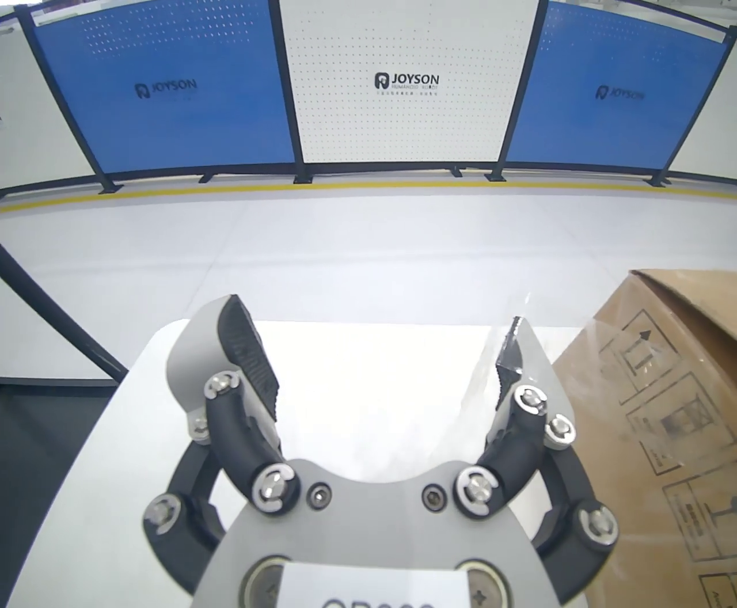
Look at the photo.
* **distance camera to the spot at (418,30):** 1477mm
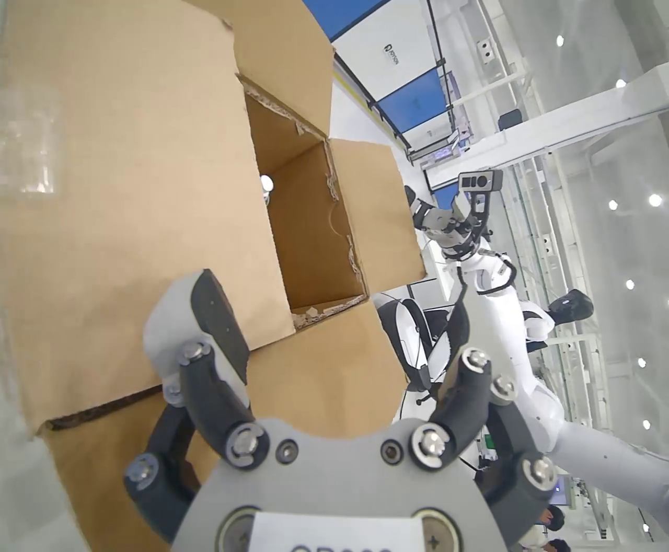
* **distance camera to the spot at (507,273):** 455mm
